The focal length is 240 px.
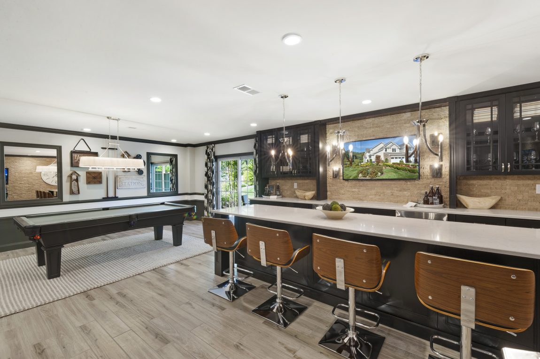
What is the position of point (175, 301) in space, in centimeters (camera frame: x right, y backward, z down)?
(-112, -283, 145)

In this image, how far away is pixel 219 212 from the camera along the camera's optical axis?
133 inches

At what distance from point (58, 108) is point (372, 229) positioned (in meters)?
5.04

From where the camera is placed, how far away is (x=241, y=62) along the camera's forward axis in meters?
2.49

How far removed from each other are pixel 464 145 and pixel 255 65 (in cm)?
332

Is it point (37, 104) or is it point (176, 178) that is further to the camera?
point (176, 178)

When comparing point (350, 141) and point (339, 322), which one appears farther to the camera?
point (350, 141)

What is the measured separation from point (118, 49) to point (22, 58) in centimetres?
99

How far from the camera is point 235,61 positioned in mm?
2469

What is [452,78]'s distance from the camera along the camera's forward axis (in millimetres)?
2941

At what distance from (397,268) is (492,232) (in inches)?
31.6

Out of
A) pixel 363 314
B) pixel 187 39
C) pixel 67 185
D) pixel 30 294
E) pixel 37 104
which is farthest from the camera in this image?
pixel 67 185

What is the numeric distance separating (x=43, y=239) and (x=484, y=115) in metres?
6.46

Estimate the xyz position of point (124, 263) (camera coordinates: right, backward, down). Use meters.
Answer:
(-2.51, -4.11, 1.44)

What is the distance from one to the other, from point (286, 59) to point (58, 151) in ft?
19.4

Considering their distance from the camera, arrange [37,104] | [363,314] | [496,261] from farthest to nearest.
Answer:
1. [37,104]
2. [363,314]
3. [496,261]

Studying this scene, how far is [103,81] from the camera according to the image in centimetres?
291

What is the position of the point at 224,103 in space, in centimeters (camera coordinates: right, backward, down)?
(-74, -389, -123)

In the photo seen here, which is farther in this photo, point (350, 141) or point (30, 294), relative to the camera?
point (350, 141)

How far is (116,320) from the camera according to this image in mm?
2465

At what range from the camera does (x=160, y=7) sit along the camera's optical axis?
168cm

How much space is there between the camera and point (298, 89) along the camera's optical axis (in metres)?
3.30

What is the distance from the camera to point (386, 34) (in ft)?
6.62
